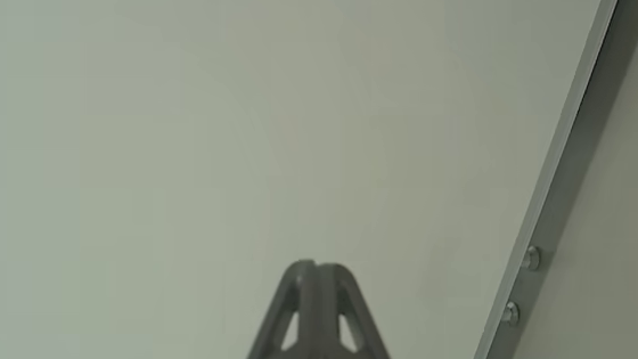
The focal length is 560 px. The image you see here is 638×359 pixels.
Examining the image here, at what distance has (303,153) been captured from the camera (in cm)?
67.5

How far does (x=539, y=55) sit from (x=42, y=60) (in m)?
0.552

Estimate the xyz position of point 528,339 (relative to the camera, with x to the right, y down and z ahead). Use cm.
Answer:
(32.2, 24.6, 84.8)

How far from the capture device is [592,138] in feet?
2.490

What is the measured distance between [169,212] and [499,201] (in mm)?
424

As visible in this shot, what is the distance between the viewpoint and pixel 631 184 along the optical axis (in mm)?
681

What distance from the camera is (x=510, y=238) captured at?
2.499 feet

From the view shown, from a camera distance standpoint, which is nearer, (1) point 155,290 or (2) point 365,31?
(2) point 365,31

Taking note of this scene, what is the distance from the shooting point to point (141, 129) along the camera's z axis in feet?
2.087

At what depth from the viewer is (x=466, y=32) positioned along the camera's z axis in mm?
643

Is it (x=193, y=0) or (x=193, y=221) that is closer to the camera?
(x=193, y=0)

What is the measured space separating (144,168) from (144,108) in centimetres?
7.1

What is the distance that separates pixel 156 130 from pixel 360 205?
0.266m

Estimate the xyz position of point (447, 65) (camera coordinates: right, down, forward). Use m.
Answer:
(0.146, -0.128, 0.655)

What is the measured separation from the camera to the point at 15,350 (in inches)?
28.09

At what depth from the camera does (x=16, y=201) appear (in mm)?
641

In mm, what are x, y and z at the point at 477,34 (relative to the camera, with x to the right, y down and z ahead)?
(177, -160, 646)

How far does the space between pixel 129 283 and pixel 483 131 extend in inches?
19.14

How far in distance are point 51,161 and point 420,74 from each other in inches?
17.11

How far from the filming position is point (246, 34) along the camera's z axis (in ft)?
2.015
